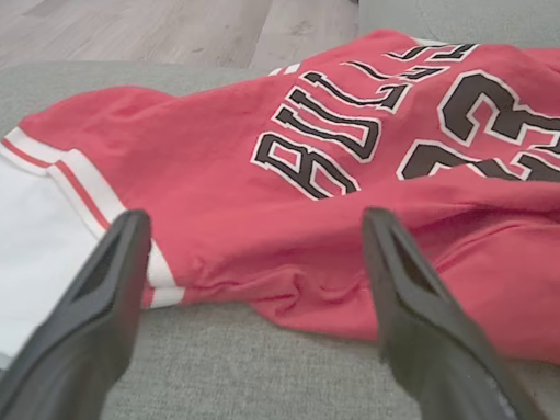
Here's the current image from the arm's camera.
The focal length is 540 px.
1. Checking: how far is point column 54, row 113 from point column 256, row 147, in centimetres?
Approx. 11 centimetres
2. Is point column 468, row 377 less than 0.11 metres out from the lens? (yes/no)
Yes
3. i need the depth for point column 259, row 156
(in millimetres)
Approx. 263 millimetres
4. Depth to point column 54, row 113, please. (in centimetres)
Approx. 28 centimetres
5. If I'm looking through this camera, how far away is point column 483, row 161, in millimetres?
Approx. 267 millimetres
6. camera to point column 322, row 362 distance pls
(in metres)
Approx. 0.20 metres
